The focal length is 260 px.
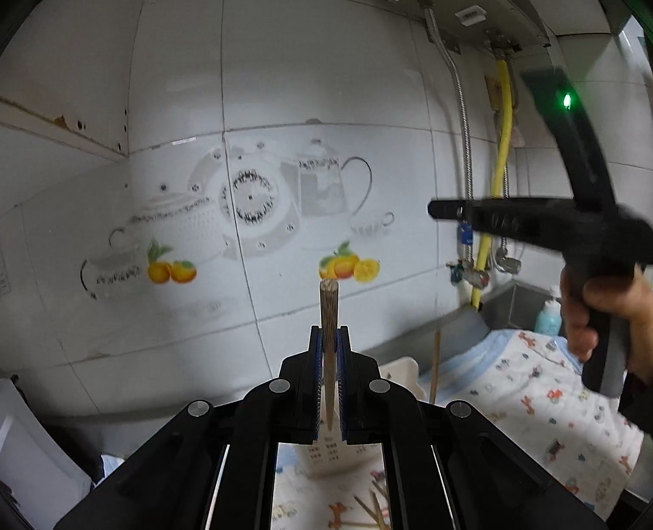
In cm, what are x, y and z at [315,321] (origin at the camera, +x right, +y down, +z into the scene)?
(-1.7, 8.5, 38.6)

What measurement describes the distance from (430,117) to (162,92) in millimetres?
415

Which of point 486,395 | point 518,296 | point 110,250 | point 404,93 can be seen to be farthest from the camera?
point 518,296

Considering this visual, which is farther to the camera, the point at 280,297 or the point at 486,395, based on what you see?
the point at 486,395

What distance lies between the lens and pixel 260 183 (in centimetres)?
30.8

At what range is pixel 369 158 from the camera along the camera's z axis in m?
0.36

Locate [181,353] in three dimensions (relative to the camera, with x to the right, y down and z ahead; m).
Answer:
(-0.203, 0.124, 0.314)

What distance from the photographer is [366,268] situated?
1.309 feet

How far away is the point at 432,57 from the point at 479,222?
0.45 meters

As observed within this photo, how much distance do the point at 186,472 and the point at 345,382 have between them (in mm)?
59

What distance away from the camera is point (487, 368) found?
461mm

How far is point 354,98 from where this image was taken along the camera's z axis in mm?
324

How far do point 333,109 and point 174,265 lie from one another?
0.960 ft

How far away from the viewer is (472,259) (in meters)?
0.45

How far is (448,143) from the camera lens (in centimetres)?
40.9

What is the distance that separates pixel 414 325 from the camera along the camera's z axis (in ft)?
1.56

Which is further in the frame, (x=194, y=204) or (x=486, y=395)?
(x=486, y=395)
